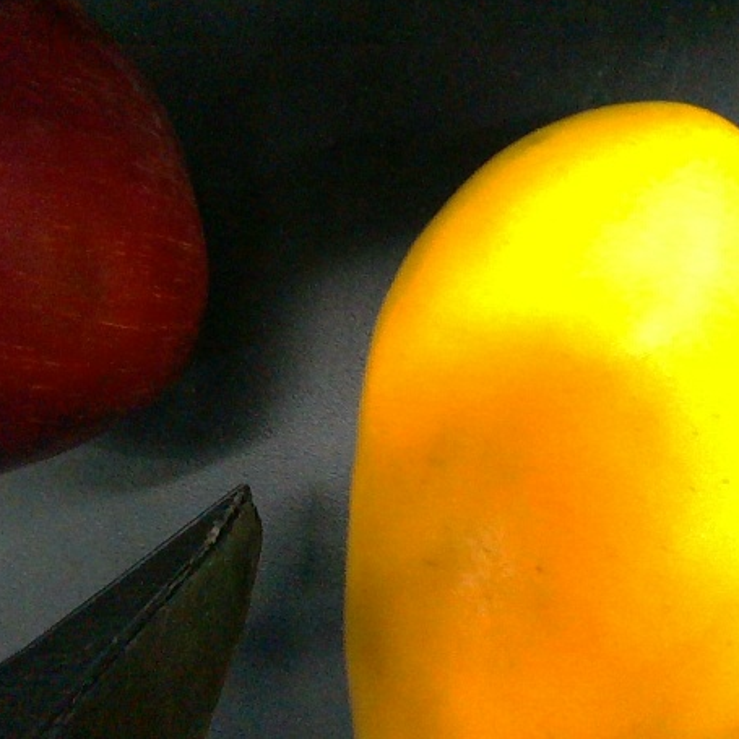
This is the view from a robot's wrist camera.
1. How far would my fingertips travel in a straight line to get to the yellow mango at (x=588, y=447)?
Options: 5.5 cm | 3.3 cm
3.3 cm
